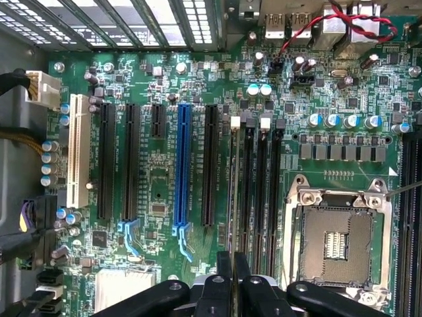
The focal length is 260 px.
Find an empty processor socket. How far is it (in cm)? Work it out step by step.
Location: (337, 238)
Endpoints: (334, 285), (338, 207)
Span in pixels = √((338 - 334)² + (285 - 207)²) = 78 px
True span ≈ 5.9 cm
Depth = focal length × true span / span in pixels = 260 × 5.9 / 78 = 19.7 cm
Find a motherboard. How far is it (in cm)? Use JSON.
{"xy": [159, 179], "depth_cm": 20.4}
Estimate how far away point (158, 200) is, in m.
0.20
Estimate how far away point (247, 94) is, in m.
0.20
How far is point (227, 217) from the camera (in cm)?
19.8
